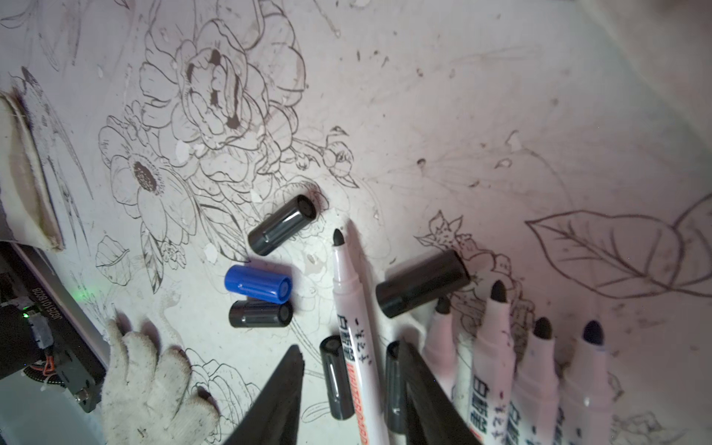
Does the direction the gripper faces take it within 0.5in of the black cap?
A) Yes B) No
B
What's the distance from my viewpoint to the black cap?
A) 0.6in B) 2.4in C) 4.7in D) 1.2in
C
